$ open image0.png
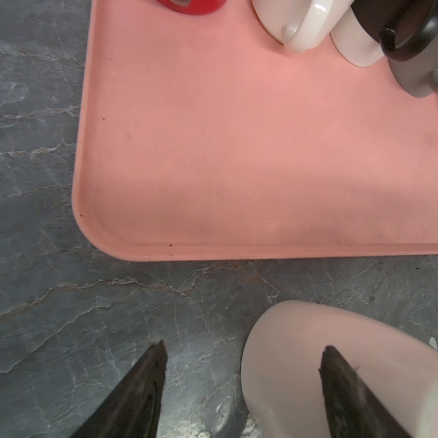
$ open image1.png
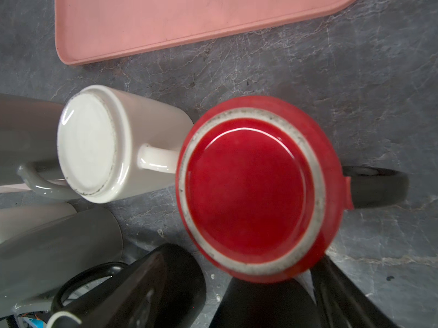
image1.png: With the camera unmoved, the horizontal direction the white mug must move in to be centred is right.
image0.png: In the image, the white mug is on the right.
